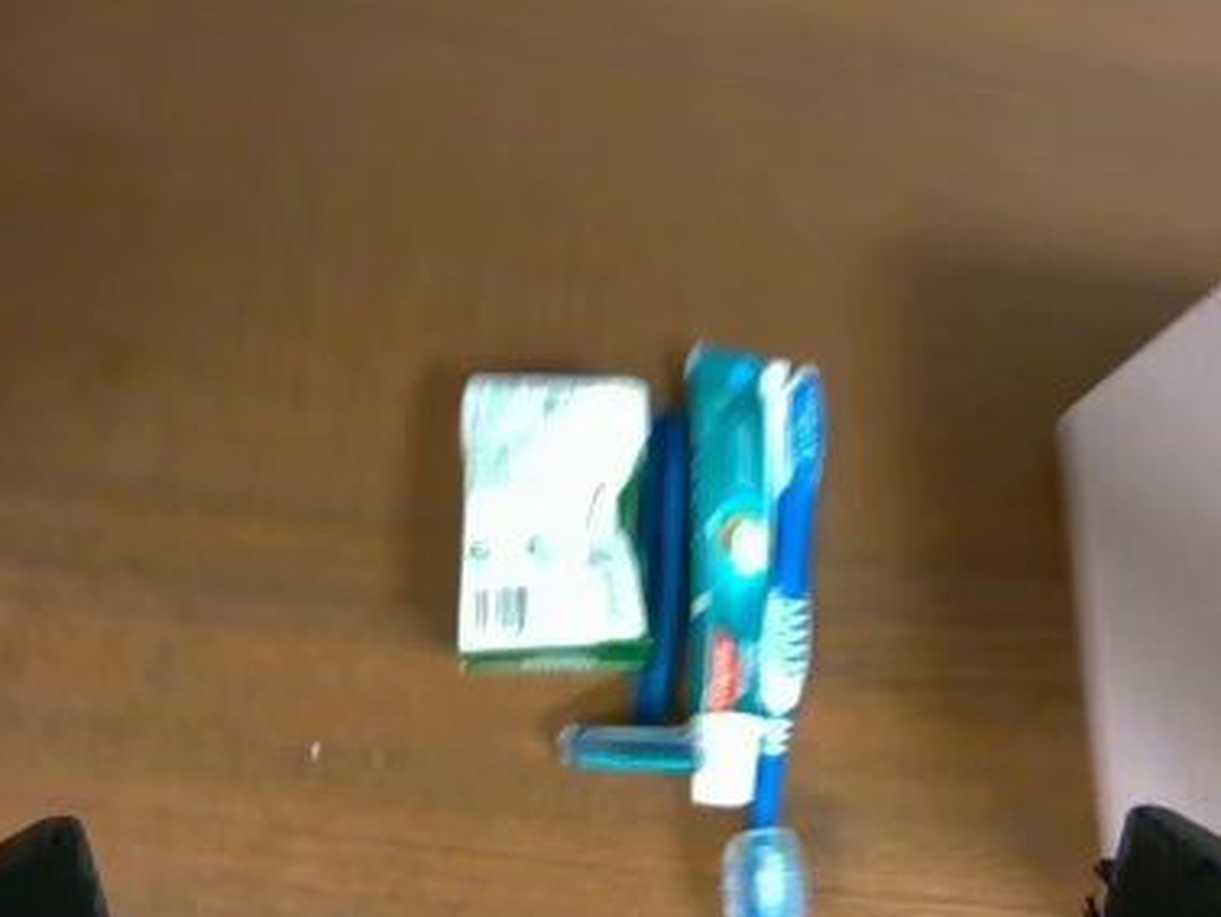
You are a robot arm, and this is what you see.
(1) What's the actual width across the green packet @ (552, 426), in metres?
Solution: 0.050 m
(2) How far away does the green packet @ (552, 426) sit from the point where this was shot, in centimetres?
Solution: 31.5 cm
